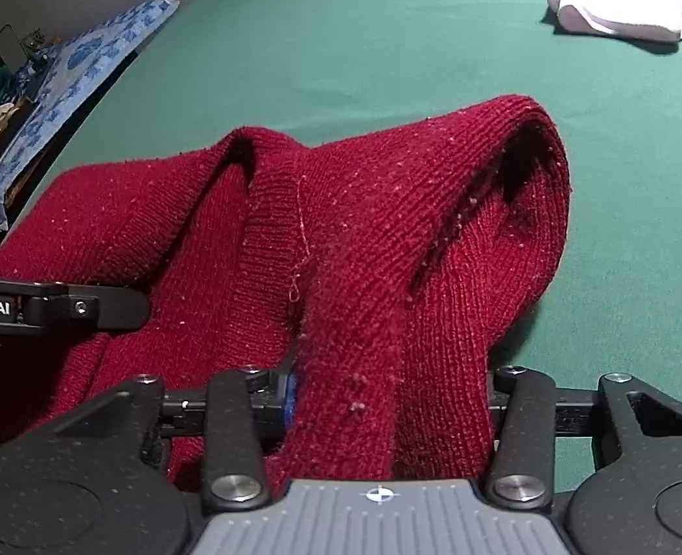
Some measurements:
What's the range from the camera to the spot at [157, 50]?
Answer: 0.479 metres from the camera.
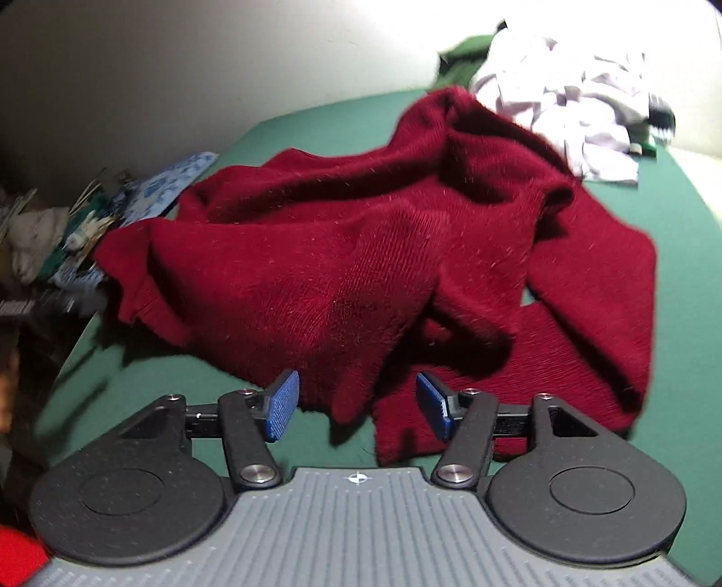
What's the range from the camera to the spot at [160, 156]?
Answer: 0.871 metres from the camera.
